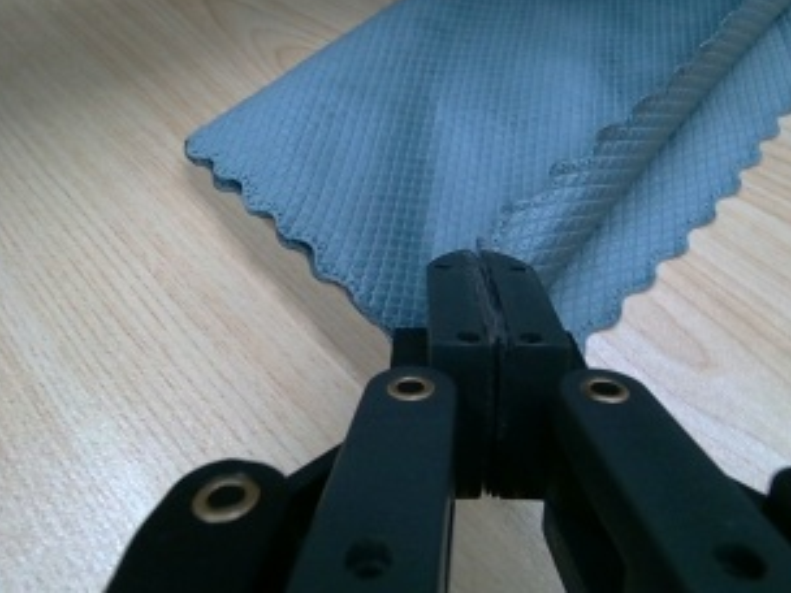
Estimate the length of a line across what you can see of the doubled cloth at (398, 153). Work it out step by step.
Actual size ≈ 15.4 cm
Edges: (188, 153), (758, 153)
Apparent size = 758 - 188 = 570 px
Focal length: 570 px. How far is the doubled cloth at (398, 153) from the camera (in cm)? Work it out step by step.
Distance = focal length × actual size / apparent size = 570 × 15.4 / 570 = 15.4 cm
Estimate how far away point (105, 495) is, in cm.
10.7
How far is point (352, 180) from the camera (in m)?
0.14
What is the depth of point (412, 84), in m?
0.17
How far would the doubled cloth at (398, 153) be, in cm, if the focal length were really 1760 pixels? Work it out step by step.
Distance = focal length × actual size / apparent size = 1760 × 15.4 / 570 = 47.6 cm
